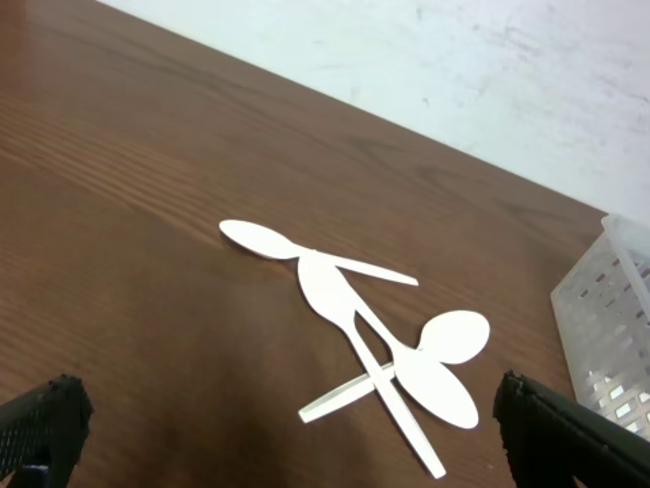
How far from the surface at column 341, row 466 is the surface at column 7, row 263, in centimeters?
~23.0 centimeters
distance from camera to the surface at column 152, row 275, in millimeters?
~283 millimeters
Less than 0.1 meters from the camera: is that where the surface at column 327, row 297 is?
no
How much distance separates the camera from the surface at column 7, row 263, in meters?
~0.251 meters
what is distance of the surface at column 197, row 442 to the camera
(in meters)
~0.219 meters
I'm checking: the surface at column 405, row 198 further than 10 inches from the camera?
yes
